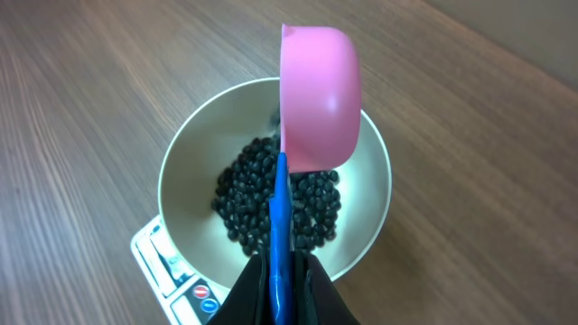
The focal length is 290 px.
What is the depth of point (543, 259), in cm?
25.8
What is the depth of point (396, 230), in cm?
28.2
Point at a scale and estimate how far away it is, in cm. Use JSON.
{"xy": [191, 301], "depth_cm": 26.1}
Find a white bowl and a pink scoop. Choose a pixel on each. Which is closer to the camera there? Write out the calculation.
White bowl: at (229, 120), depth ≈ 26.2 cm
Pink scoop: at (320, 91), depth ≈ 12.3 cm
Compare the depths: 12.3 < 26.2
Closer: pink scoop
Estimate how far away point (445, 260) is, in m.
0.27
